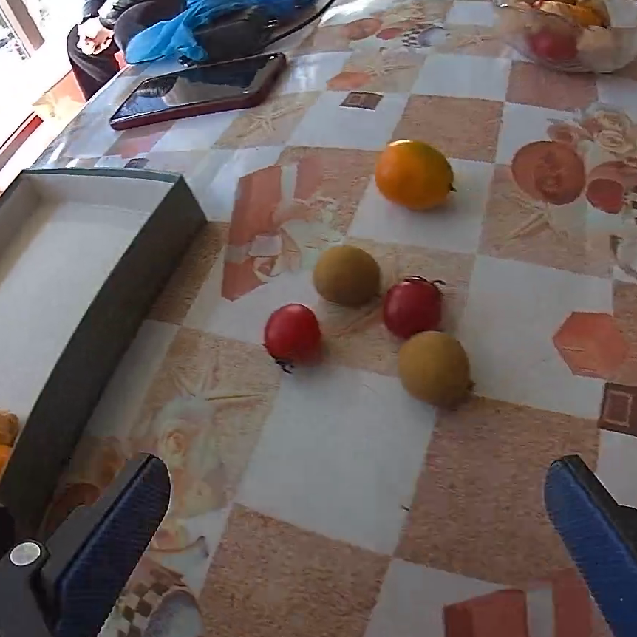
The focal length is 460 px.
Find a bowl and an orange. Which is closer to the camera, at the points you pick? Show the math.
Bowl: pixel (617, 42), depth ~ 22.2 cm
Orange: pixel (414, 174), depth ~ 19.7 cm
Depths: 19.7 < 22.2
Closer: orange
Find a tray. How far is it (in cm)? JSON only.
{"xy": [106, 294], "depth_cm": 18.9}
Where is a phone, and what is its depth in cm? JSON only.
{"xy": [202, 90], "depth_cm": 32.7}
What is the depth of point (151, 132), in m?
0.32
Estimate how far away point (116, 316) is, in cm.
19.8
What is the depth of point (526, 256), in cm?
19.2
